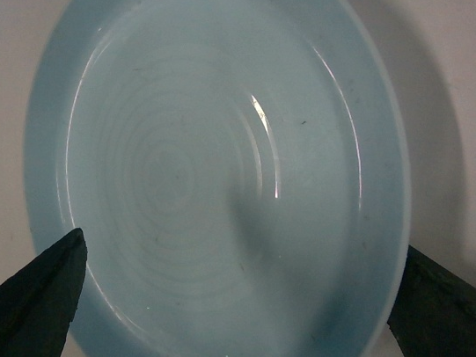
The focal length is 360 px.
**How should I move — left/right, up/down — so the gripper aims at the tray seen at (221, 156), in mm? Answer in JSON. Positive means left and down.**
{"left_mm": 2, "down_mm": -8}

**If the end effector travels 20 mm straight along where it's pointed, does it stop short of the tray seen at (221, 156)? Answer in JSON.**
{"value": true}

